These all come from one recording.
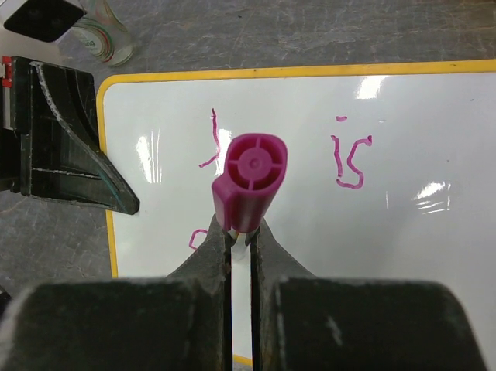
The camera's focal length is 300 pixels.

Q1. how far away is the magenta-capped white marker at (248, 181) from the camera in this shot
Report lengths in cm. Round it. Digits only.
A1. 6

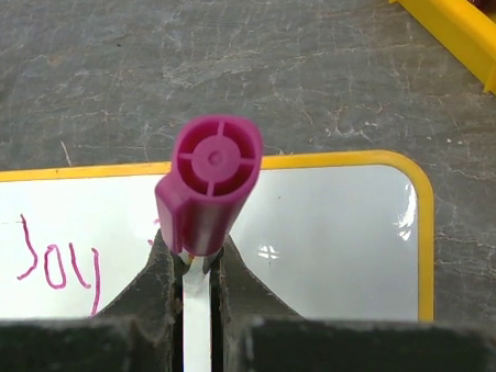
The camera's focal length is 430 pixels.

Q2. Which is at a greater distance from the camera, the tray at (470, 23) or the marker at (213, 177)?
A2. tray

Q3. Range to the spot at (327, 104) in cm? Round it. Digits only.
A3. 38

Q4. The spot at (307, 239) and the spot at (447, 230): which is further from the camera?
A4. spot at (447, 230)

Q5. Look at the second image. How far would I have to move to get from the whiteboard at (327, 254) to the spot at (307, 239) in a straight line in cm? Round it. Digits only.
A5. 1

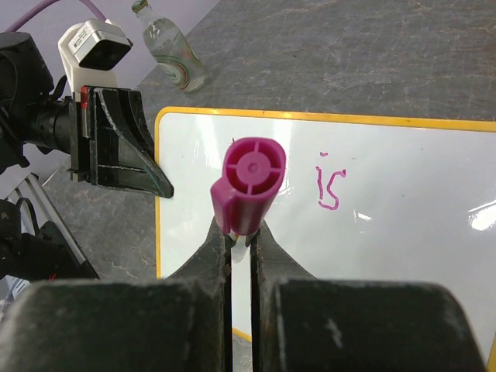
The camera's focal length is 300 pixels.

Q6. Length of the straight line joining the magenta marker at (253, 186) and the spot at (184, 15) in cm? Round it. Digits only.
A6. 85

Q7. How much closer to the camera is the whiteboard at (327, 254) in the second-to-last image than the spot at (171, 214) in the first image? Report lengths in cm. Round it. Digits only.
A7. 4

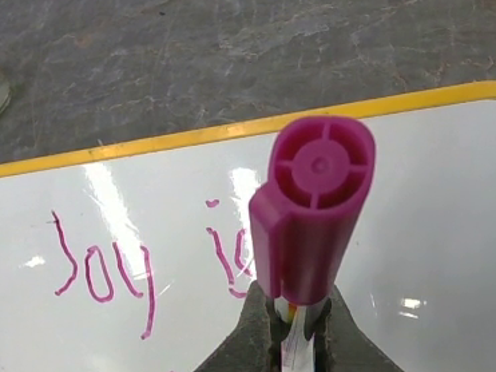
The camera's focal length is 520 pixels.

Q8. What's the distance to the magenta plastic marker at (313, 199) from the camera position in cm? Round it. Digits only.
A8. 6

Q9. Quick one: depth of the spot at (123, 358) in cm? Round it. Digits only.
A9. 24

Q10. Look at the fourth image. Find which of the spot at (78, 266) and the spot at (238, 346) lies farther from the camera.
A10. spot at (78, 266)

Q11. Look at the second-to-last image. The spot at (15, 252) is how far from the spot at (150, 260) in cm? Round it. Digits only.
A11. 18

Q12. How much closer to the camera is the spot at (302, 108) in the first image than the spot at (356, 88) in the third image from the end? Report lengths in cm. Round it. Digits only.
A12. 20

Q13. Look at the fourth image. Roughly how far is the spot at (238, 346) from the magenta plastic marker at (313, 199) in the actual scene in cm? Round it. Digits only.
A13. 5

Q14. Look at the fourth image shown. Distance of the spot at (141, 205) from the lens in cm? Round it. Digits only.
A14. 22

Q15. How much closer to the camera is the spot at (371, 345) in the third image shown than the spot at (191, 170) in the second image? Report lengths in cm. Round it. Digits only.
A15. 3

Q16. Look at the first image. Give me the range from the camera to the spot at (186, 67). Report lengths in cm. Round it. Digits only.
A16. 43

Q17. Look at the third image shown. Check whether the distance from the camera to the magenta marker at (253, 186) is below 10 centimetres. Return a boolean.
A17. true

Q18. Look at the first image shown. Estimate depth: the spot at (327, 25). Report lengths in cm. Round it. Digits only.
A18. 39

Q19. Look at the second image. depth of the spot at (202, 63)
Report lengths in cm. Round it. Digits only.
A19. 44

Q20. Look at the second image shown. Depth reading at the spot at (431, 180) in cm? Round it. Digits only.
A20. 32

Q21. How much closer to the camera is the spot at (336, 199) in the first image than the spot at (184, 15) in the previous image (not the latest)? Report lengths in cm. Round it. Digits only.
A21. 59

